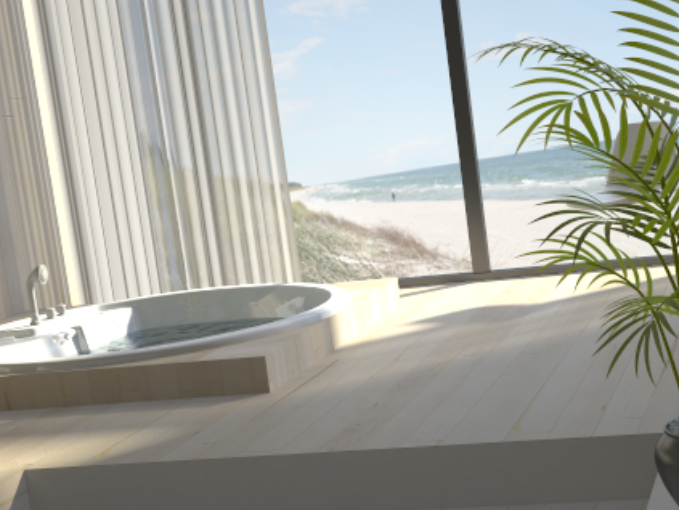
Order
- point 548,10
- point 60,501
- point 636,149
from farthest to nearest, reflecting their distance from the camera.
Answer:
point 548,10, point 60,501, point 636,149

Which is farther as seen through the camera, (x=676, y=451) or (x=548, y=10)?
(x=548, y=10)

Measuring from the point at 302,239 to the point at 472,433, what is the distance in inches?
510

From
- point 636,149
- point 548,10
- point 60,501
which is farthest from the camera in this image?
point 548,10

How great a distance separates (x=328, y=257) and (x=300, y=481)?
1295 centimetres

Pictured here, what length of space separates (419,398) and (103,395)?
3.95 feet

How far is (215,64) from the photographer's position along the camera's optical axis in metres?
6.87

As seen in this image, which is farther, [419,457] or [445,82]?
[445,82]

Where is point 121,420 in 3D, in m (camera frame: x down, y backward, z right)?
(0.53, -4.61, -0.70)

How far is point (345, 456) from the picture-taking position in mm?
3806

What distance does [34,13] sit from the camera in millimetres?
7079

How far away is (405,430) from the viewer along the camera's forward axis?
3.95 m

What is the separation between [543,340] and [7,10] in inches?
131

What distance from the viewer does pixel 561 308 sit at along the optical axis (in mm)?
5622

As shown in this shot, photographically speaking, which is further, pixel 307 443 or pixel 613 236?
pixel 613 236

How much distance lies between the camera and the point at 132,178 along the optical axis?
7099 mm

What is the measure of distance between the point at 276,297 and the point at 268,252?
634 mm

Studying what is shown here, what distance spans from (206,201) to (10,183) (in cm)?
91

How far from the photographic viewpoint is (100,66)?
278 inches

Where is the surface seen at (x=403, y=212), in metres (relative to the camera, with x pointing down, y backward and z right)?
(-0.50, -16.85, 0.77)

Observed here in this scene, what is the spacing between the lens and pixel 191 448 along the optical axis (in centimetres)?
409

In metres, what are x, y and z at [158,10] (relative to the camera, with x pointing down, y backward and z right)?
(-1.16, -6.87, -0.85)

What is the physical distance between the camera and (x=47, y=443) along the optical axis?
443 centimetres
